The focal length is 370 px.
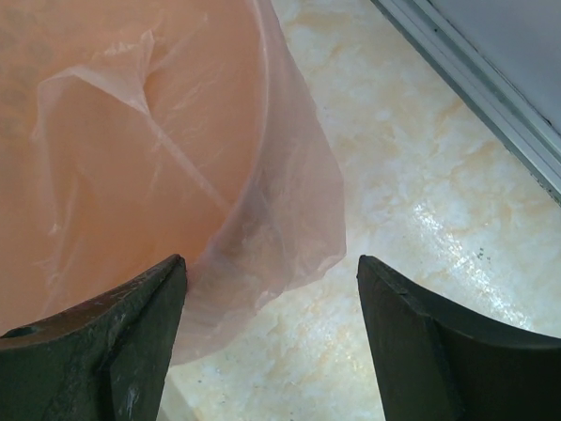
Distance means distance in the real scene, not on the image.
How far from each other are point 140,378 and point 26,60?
10.23 inches

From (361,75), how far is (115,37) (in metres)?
0.233

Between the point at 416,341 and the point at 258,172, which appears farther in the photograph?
the point at 258,172

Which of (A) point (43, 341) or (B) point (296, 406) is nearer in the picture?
(A) point (43, 341)

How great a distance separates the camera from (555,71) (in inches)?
11.92

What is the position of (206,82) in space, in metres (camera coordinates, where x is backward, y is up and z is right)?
(-0.275, 0.096, -0.055)

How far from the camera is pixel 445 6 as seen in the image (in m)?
0.365

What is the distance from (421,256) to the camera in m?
0.361

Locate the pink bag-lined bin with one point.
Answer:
[255, 115]

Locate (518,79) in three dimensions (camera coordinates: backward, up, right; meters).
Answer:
(-0.347, 0.125, 0.227)

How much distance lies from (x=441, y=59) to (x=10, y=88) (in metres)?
0.374

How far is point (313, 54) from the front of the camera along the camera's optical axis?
0.392 m

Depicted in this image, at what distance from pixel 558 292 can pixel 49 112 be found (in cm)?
45.9

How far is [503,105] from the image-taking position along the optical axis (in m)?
0.355

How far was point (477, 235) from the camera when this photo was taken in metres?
0.351

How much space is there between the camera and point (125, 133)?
11.20 inches

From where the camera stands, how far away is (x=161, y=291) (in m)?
0.118

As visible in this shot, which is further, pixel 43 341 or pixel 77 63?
pixel 77 63
